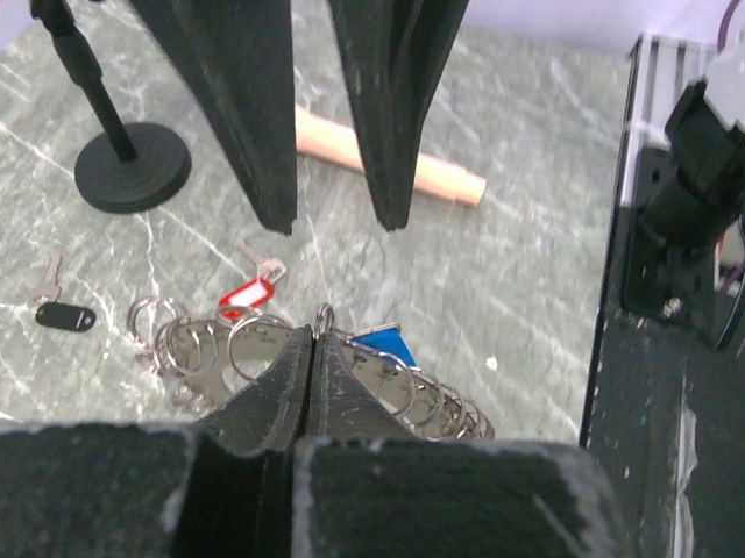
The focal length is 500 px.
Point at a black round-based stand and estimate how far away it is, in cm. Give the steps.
Pixel: (125, 186)
Edge pixels: (78, 190), (185, 147)
Apparent size = √((185 − 78)² + (190 − 147)²) = 115 px
Real size ≈ 10.7 cm
Distance from the camera = focal length × real size ÷ apparent size = 500 × 10.7 ÷ 115 = 46.5 cm
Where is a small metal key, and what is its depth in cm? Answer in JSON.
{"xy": [43, 295], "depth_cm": 42.6}
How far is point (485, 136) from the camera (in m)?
0.518
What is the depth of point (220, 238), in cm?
45.6
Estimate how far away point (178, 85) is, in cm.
56.2
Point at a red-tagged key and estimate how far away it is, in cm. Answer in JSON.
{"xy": [255, 291], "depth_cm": 42.3}
